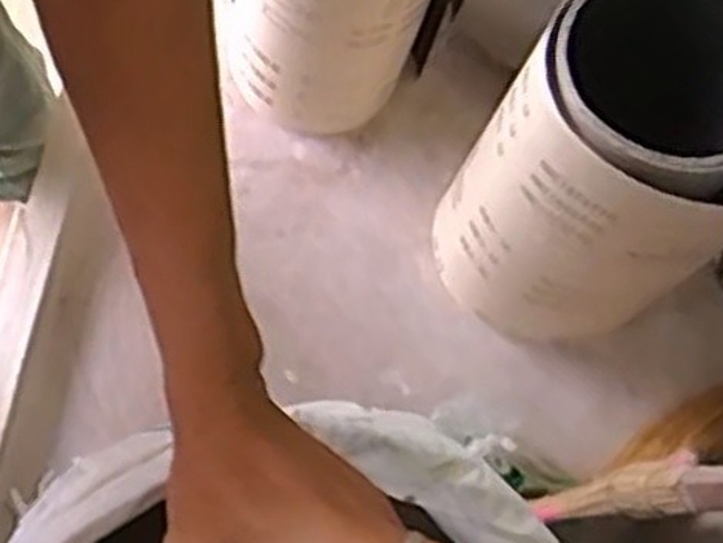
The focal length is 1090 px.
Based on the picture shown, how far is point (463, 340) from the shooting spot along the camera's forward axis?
3.389ft

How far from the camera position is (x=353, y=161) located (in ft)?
3.52

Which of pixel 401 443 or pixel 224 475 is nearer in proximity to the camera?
pixel 224 475

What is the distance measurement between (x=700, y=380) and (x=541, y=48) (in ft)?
1.37

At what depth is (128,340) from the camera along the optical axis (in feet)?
3.15

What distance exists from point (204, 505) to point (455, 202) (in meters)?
0.61

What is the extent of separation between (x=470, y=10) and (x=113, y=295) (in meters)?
0.45

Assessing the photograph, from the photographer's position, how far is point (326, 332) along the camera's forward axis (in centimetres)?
100.8

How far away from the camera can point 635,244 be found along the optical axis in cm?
84.0

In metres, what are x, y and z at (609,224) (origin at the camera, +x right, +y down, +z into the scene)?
(0.168, -0.032, 0.822)

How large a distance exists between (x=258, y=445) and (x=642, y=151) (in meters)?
0.43

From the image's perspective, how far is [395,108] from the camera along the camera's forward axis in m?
1.12

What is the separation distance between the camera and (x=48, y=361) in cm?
96.1

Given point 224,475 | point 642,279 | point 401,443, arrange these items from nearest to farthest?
point 224,475
point 401,443
point 642,279

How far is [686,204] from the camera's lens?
2.530ft

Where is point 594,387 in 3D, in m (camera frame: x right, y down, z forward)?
(0.206, 0.109, 1.060)

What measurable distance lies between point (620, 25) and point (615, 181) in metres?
0.14

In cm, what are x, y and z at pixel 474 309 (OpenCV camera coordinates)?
(9.7, 3.6, 104.4)

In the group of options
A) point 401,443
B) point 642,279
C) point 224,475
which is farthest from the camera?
point 642,279

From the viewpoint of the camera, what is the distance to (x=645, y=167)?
2.532 ft

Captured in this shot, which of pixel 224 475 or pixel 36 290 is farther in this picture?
pixel 36 290

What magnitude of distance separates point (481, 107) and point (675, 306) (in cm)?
26.5
